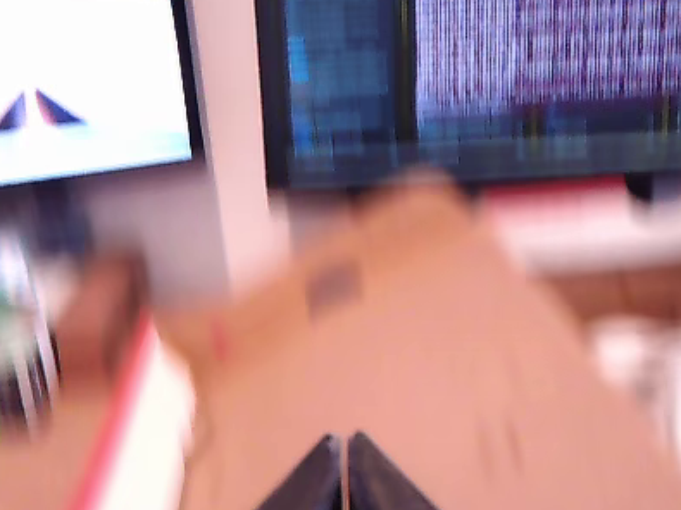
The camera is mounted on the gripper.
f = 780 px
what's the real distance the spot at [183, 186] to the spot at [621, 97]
0.322m

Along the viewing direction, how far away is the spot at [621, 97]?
0.490m

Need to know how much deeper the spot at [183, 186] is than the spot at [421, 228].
0.144m

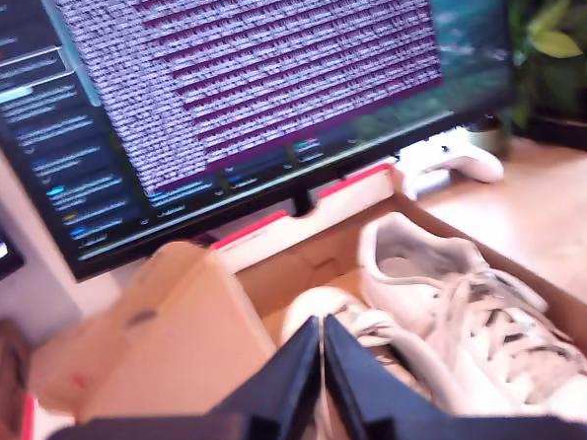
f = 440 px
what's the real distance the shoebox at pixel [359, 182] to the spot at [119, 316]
0.272m

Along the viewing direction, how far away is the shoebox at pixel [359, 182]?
0.466m

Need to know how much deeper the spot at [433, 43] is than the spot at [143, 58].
0.088m

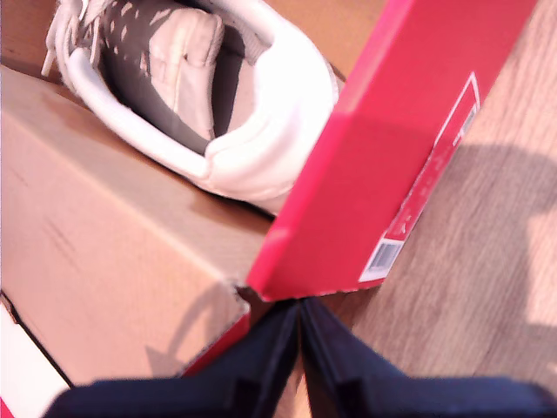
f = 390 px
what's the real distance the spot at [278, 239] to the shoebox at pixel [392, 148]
0.047m

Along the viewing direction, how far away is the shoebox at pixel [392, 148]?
0.117m

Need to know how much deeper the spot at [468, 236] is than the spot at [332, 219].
0.070m

